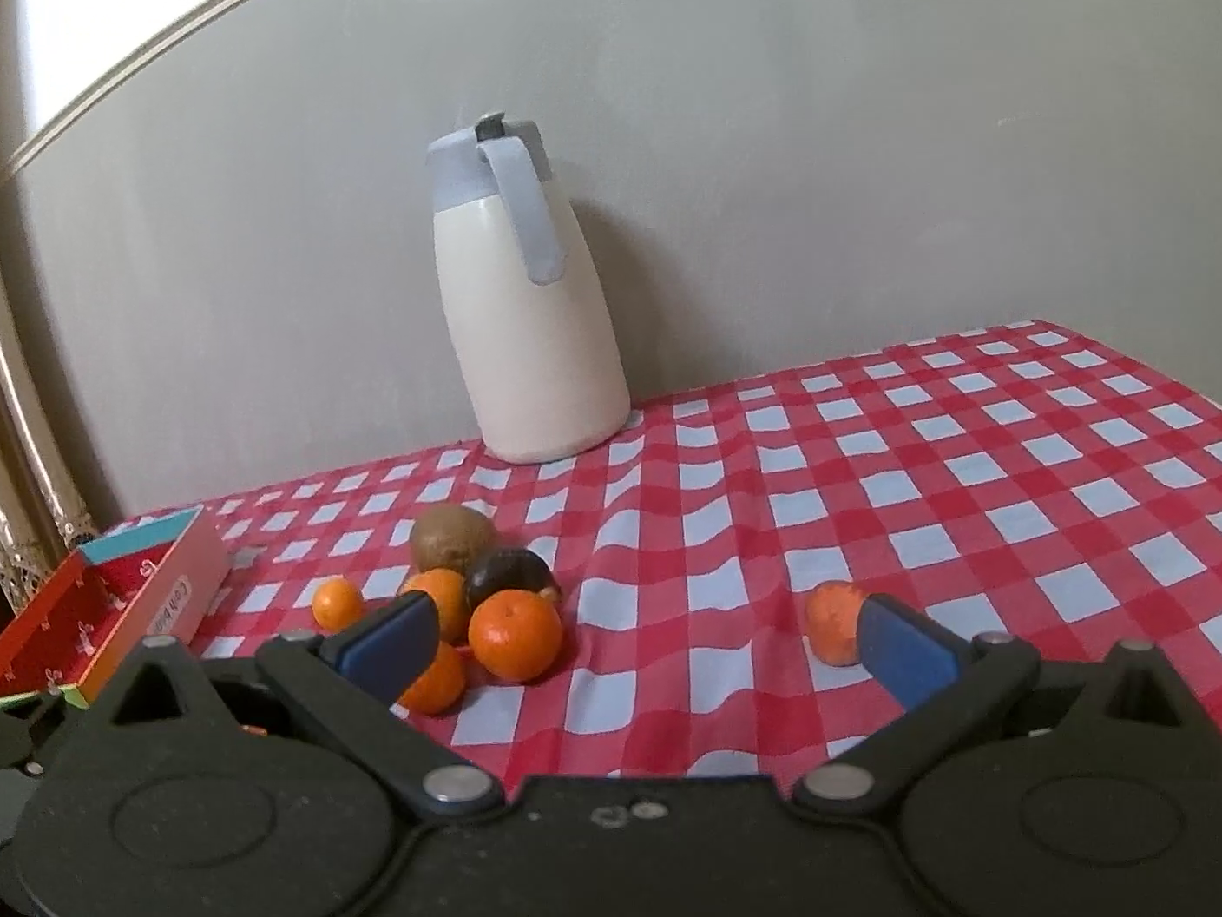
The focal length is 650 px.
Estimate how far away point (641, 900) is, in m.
0.042
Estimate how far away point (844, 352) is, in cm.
59.3
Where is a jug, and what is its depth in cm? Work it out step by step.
Position in the image: (534, 339)
Endpoints: (445, 309), (594, 267)
Span in the image = sqrt((594 - 445)**2 + (309 - 267)**2) = 155 px
Real span ~ 11.7 cm
Distance from the camera = focal length * real span / span in the image = 650 * 11.7 / 155 = 49.1 cm
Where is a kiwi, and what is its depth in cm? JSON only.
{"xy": [451, 536], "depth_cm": 34.0}
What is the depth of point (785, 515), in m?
0.350
